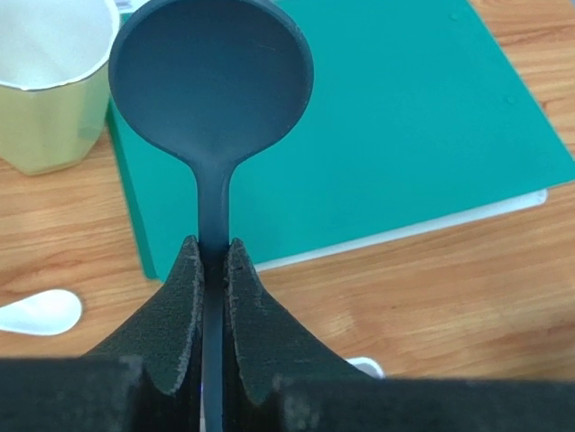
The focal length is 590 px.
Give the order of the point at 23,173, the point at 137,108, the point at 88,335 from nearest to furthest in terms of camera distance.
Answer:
the point at 137,108 → the point at 88,335 → the point at 23,173

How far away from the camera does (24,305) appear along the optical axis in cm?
31.3

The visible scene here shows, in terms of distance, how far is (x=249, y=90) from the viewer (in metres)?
0.13

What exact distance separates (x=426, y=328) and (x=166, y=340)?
0.34 m

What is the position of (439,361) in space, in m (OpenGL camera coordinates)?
(0.095, -0.092, -0.393)

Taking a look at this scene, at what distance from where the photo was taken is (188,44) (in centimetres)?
12.0

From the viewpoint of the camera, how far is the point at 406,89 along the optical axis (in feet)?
1.46

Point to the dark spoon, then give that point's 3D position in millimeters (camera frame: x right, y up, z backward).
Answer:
(210,74), at (-17, 30, -123)

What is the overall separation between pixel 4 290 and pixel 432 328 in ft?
0.88

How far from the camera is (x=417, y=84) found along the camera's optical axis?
0.45 m

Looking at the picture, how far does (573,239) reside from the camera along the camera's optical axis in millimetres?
472

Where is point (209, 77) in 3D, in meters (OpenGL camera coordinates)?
(-0.017, 0.030, -0.123)

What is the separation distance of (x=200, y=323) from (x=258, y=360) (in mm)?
17

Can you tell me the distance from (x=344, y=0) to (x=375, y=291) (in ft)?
0.76

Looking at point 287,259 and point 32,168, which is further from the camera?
point 287,259

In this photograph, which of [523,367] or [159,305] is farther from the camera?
[523,367]

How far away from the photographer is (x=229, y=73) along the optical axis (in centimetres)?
12.4

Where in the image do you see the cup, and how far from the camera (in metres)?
(19, 61), 0.329 metres

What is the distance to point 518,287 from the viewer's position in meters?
0.44
